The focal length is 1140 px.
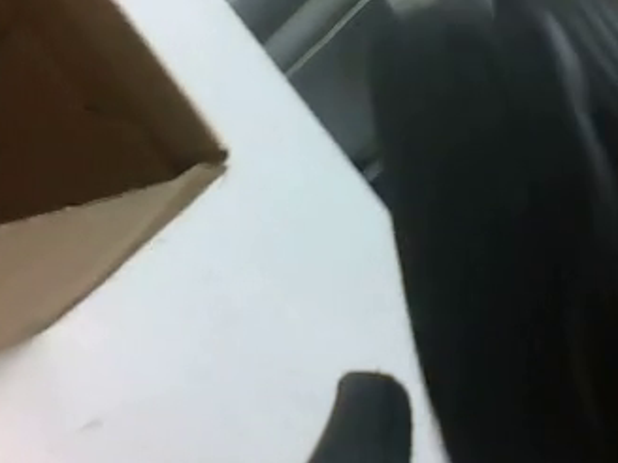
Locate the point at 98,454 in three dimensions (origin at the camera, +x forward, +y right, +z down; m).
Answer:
(0.480, -0.088, 0.093)

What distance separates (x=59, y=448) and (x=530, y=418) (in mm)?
363

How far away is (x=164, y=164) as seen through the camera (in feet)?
1.483

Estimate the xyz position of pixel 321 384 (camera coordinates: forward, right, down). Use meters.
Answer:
(0.631, 0.007, 0.085)

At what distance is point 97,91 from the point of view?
45.9 centimetres

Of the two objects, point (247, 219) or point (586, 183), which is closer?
point (586, 183)

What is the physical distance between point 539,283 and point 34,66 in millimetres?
372

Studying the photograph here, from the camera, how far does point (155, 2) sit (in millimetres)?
785

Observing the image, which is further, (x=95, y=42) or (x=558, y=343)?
(x=95, y=42)

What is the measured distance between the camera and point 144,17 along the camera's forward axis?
0.760m

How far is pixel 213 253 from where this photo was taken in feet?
2.090

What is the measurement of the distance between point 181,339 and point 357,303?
0.571ft

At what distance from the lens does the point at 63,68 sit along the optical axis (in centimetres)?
46.4

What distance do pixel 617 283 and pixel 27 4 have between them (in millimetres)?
379

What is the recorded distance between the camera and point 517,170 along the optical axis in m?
0.134

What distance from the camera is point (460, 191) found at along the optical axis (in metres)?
0.136

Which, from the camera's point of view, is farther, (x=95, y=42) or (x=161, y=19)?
(x=161, y=19)
